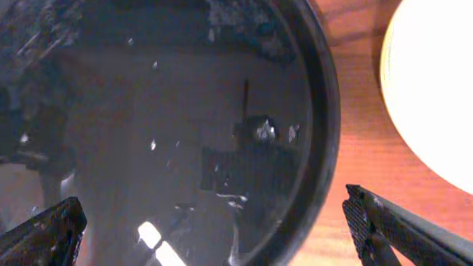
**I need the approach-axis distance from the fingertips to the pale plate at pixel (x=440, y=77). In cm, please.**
12.5 cm

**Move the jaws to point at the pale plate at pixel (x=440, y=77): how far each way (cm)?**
right: 17.6 cm, up: 1.5 cm

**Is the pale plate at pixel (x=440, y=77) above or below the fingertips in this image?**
above

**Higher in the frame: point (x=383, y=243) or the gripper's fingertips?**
the gripper's fingertips

